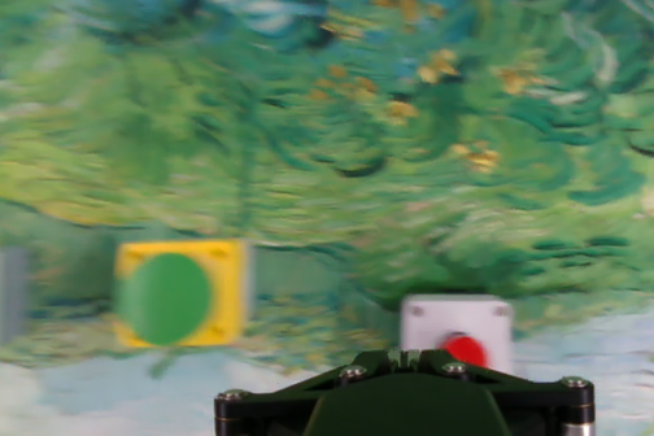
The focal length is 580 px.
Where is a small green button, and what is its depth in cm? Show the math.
Position in the image: (162, 300)
Opposite edges: (140, 265), (190, 333)
Span in pixels = sqrt((190 - 140)^2 + (333 - 265)^2) = 84 px
True span ≈ 5.3 cm
Depth = focal length * true span / span in pixels = 580 * 5.3 / 84 = 36.6 cm
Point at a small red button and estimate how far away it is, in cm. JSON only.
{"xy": [462, 345], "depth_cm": 37.4}
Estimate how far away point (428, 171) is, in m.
0.453
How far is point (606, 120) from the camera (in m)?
0.463
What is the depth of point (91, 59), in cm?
43.6
